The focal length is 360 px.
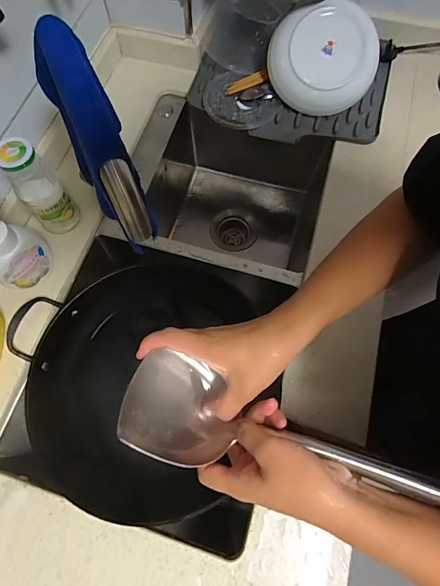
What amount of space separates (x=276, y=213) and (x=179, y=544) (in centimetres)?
66.3

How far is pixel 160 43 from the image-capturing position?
26.71 inches

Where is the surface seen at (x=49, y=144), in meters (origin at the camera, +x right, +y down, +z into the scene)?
(-0.296, -0.259, 0.601)

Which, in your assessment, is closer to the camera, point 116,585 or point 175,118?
point 116,585

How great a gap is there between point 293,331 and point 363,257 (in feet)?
0.337

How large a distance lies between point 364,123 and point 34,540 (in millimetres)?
821

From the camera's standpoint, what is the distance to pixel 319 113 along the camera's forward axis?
65.9cm

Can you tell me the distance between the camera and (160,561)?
0.439 m

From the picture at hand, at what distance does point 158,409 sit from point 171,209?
0.657 metres

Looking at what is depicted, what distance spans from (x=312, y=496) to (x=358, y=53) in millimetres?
674

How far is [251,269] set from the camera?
58.3 cm

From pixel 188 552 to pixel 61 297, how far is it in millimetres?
388

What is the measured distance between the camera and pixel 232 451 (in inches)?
12.47

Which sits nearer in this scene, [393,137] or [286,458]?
[286,458]

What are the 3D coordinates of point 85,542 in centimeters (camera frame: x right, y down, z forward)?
(-16.3, 30.1, 44.2)

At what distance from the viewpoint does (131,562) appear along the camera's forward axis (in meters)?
0.438

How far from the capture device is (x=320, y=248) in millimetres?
578

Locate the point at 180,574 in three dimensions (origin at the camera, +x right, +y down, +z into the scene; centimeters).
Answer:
(-4.7, 32.9, 43.3)

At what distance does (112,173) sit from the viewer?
0.880 feet

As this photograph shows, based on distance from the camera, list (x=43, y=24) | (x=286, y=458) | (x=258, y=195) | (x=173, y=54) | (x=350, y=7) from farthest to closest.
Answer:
1. (x=258, y=195)
2. (x=173, y=54)
3. (x=350, y=7)
4. (x=43, y=24)
5. (x=286, y=458)

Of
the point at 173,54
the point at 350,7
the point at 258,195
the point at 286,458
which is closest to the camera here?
the point at 286,458

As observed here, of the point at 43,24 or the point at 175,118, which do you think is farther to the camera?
the point at 175,118

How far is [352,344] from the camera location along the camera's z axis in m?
0.527
